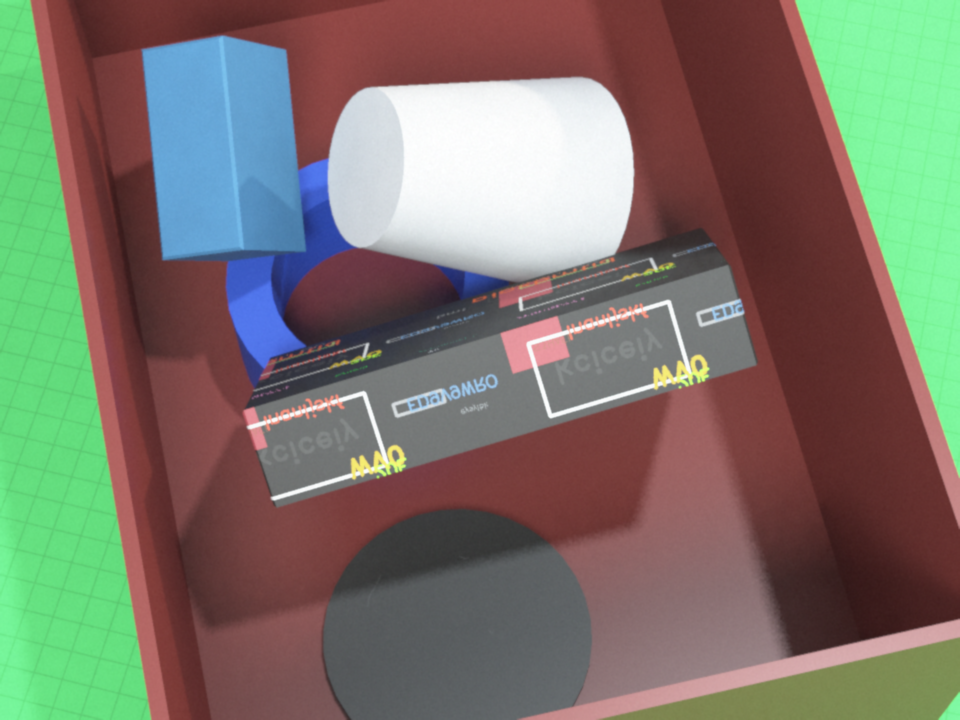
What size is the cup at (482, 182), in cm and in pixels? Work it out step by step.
Physical size ≈ 11.2 cm
Edges: (328, 190), (632, 175)
Size in pixels = √((632 − 328)² + (190 − 175)²) = 304 px
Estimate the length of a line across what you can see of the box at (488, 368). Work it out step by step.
Physical size ≈ 16.8 cm
Edges: (252, 439), (738, 293)
Size in pixels = √((738 − 252)² + (439 − 293)²) = 507 px
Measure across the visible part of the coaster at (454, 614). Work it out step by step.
Physical size ≈ 10.1 cm
Edges: (326, 614), (589, 614)
Size in pixels = 589 − 326 = 263 px
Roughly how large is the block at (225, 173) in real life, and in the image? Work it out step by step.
Physical size ≈ 8.3 cm
Edges: (212, 38), (234, 260)
Size in pixels = √((234 − 212)² + (260 − 38)²) = 223 px
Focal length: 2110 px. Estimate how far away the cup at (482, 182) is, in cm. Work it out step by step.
Distance = focal length × physical size ÷ size in pixels = 2110 × 11.2 ÷ 304 = 77.7 cm
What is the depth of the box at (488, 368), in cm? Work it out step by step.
Distance = focal length × physical size ÷ size in pixels = 2110 × 16.8 ÷ 507 = 69.9 cm
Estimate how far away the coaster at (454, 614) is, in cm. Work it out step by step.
Distance = focal length × physical size ÷ size in pixels = 2110 × 10.1 ÷ 263 = 81.0 cm
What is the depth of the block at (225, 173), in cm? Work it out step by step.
Distance = focal length × physical size ÷ size in pixels = 2110 × 8.3 ÷ 223 = 78.5 cm
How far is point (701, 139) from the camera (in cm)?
90.6
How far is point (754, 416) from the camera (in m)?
0.853
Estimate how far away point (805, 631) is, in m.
0.816
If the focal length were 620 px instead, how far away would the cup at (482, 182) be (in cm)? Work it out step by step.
Distance = focal length × physical size ÷ size in pixels = 620 × 11.2 ÷ 304 = 22.8 cm
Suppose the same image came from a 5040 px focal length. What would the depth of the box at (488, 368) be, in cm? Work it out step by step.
Distance = focal length × physical size ÷ size in pixels = 5040 × 16.8 ÷ 507 = 167.0 cm
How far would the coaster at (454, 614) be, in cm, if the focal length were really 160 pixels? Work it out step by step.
Distance = focal length × physical size ÷ size in pixels = 160 × 10.1 ÷ 263 = 6.1 cm
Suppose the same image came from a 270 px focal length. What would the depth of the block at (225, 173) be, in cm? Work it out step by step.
Distance = focal length × physical size ÷ size in pixels = 270 × 8.3 ÷ 223 = 10.0 cm
